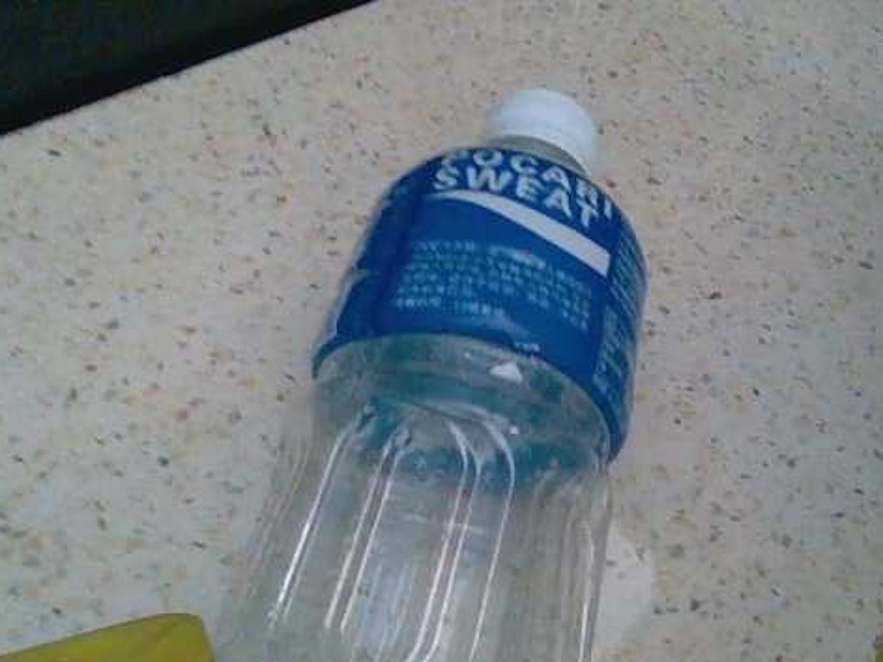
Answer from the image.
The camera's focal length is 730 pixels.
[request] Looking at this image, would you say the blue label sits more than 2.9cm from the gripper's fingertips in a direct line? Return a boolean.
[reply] true
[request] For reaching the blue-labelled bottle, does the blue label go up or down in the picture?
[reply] down
